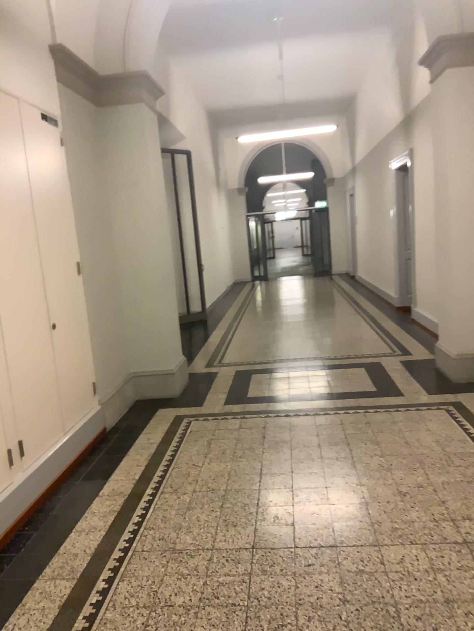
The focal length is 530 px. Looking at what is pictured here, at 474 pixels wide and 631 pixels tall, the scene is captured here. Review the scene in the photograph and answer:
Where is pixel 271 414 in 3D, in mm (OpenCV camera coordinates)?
(300, 889, 4445)

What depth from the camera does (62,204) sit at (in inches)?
150

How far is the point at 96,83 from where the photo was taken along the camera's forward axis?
15.2 ft

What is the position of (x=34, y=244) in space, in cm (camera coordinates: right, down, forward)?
(-127, -41, 334)

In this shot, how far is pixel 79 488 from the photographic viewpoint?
3330mm

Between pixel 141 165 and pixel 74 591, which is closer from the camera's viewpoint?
pixel 74 591

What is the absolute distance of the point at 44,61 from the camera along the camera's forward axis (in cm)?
363

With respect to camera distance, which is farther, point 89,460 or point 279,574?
point 89,460

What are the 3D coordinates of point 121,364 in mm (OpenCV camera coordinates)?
(-1082, 530, 4973)

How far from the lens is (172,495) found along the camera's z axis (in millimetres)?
3148

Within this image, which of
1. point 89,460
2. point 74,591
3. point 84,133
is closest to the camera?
point 74,591

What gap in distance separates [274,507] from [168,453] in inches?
43.2

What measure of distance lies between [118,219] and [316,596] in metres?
3.62

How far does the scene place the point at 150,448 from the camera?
153 inches

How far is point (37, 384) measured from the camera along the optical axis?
3.28 metres

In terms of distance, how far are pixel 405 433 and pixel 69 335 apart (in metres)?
2.52

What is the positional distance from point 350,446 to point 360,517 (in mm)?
936

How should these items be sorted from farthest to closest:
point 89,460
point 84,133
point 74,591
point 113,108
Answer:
point 113,108
point 84,133
point 89,460
point 74,591

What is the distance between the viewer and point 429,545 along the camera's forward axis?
2.49 m

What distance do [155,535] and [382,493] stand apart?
4.21 ft

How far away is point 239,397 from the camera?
4930mm

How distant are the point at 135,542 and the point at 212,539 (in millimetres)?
393

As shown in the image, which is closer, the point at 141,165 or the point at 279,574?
the point at 279,574
